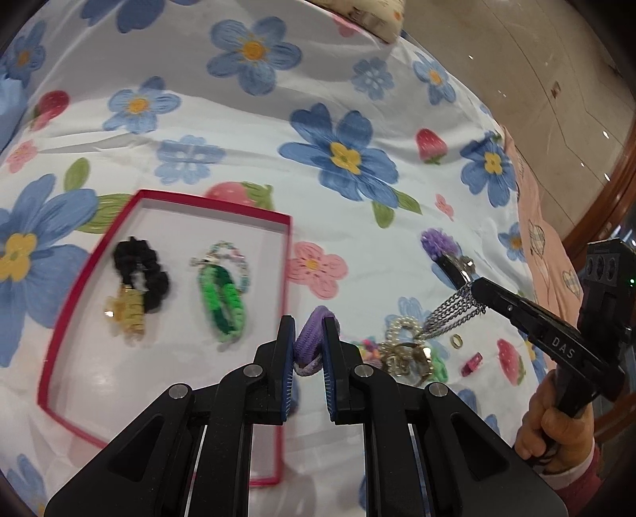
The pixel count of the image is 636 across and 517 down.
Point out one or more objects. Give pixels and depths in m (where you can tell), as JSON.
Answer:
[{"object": "black scrunchie", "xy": [139, 270], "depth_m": 0.204}, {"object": "purple hair tie", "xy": [310, 341]}, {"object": "chain", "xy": [452, 313]}, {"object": "small pink clip", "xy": [470, 364], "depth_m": 0.268}, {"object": "green bracelet", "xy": [225, 304]}, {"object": "red-rimmed box", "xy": [51, 346]}]

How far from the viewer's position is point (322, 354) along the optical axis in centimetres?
10.5

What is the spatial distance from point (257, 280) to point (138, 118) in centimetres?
35.4

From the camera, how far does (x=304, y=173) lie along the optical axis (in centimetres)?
39.8

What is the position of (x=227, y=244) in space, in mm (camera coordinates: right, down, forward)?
(-87, -19, 260)

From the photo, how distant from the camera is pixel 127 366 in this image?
157 mm

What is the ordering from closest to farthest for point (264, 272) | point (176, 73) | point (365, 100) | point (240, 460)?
1. point (240, 460)
2. point (264, 272)
3. point (176, 73)
4. point (365, 100)

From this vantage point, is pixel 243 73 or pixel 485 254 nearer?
pixel 243 73

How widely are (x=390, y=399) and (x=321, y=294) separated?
214 millimetres

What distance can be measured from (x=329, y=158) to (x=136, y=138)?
36.2 centimetres

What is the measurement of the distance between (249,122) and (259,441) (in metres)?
0.476

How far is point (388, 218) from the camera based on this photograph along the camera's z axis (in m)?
0.412

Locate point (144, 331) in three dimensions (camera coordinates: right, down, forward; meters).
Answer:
(-0.149, 0.064, 0.184)

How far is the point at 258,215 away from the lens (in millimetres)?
302

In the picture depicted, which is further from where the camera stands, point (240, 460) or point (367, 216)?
point (367, 216)

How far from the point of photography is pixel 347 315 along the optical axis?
0.270 m

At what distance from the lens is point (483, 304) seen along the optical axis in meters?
0.165

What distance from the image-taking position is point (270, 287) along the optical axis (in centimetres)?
26.0
